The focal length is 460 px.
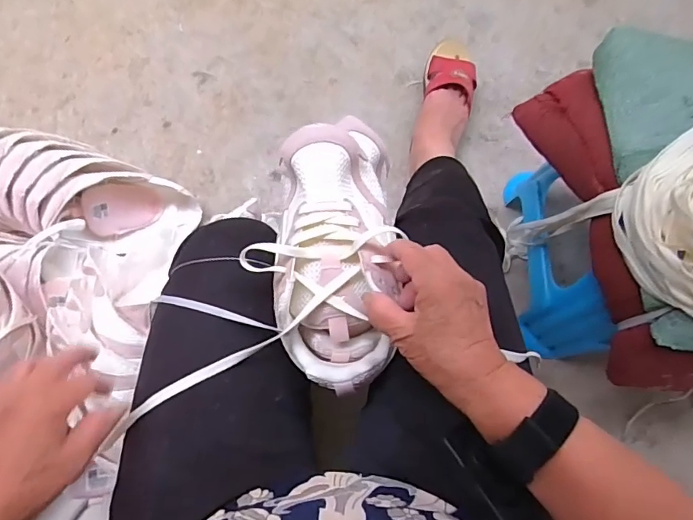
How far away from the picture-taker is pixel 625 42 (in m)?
0.484

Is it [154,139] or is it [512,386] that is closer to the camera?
[512,386]

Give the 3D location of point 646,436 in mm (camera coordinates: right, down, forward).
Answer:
(470, 277, 722)

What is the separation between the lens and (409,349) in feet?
1.035

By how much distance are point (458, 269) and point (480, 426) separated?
10.6 cm

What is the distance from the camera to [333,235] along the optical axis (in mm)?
374

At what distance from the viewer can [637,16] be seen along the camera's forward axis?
2.717 ft

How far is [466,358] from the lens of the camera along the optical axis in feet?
0.980

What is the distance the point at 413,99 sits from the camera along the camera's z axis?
32.05 inches

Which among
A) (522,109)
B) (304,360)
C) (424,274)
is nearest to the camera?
(424,274)

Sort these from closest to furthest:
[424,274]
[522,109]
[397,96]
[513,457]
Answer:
[513,457] → [424,274] → [522,109] → [397,96]

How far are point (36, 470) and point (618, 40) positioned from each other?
0.633m

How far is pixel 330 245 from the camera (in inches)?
14.72

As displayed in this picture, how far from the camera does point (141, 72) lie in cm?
85.9

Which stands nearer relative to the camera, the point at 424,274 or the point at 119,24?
the point at 424,274

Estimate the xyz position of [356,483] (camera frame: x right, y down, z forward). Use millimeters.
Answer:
(7, 162, 334)

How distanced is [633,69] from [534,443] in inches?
16.41

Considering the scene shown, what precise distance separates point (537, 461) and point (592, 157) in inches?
14.06

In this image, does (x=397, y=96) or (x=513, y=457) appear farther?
(x=397, y=96)

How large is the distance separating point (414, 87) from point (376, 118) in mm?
98

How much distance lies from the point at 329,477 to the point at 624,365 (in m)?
0.354

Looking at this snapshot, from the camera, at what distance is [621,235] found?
1.491 ft

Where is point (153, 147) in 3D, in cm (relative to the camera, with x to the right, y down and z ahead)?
(-34.8, -20.2, 82.9)
